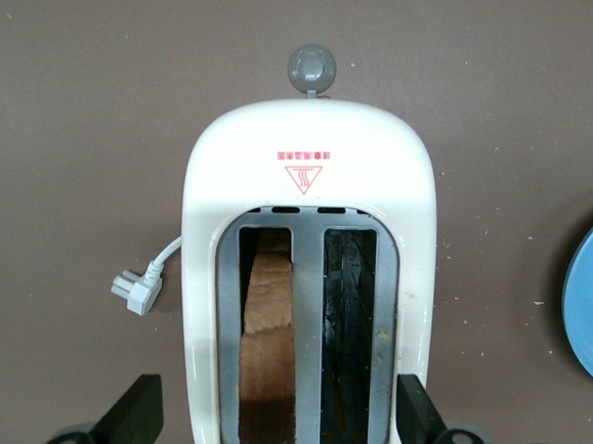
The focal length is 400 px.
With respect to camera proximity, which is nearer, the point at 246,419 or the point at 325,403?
the point at 246,419

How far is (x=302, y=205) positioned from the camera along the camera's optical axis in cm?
18.7

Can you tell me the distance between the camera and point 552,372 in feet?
1.172

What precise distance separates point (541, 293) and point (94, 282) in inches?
15.97

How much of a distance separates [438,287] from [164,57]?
30.8 cm

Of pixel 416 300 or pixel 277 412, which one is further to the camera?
pixel 416 300

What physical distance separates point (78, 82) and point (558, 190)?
0.420 metres

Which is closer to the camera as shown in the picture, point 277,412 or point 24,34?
point 277,412

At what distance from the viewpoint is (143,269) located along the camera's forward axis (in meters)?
0.361

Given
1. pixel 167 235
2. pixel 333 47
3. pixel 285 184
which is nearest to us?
pixel 285 184

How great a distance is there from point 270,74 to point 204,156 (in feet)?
0.571

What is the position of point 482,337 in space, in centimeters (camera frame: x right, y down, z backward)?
(17.1, 10.6, -35.6)

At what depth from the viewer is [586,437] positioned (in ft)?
1.198

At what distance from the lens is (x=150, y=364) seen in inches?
14.75

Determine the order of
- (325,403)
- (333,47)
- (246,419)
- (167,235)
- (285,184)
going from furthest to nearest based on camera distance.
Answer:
1. (167,235)
2. (333,47)
3. (325,403)
4. (285,184)
5. (246,419)

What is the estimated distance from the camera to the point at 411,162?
182 mm

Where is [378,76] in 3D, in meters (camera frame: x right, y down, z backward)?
(0.068, -0.121, -0.329)

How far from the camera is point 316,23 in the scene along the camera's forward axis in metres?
0.325

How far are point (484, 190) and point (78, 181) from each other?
13.96 inches

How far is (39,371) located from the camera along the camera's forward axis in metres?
0.382

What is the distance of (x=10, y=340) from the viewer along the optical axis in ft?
1.242

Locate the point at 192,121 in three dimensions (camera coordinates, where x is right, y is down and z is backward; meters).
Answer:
(-0.088, -0.086, -0.341)

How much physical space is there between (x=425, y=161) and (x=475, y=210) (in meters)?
0.182
